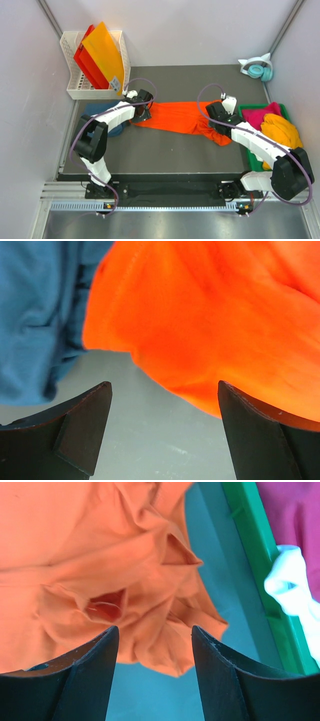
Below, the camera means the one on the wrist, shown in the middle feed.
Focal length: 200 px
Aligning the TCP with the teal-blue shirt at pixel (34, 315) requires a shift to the left.
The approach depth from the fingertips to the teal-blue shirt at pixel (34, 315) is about 3.0 centimetres.
